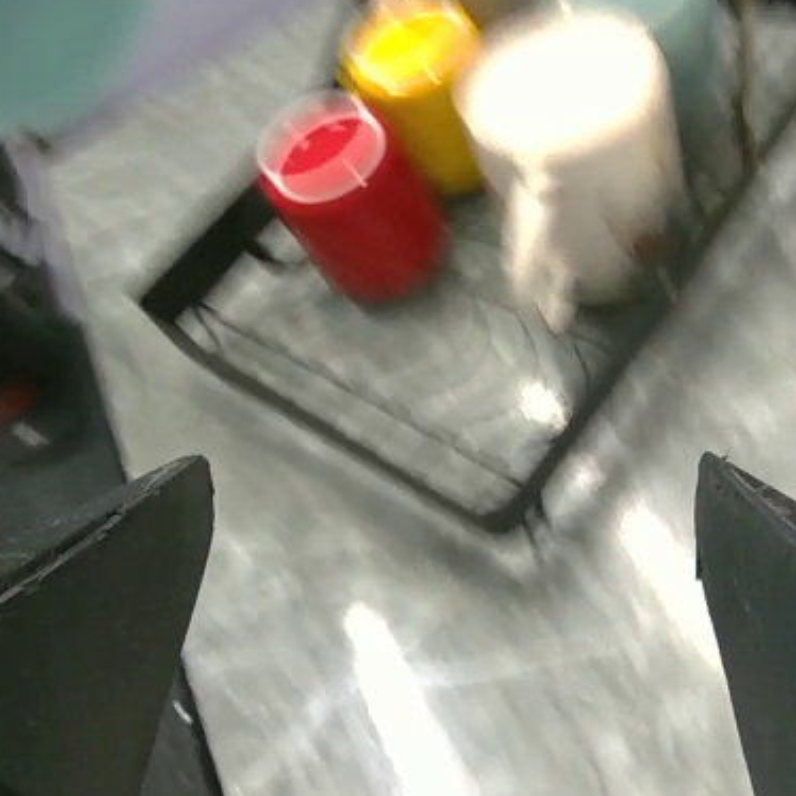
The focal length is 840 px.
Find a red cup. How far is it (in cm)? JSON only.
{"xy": [365, 213], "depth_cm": 47.2}
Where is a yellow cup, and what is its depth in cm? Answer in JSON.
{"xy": [416, 39], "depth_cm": 51.1}
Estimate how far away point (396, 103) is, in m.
0.497
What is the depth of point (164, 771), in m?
0.422
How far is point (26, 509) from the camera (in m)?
0.539
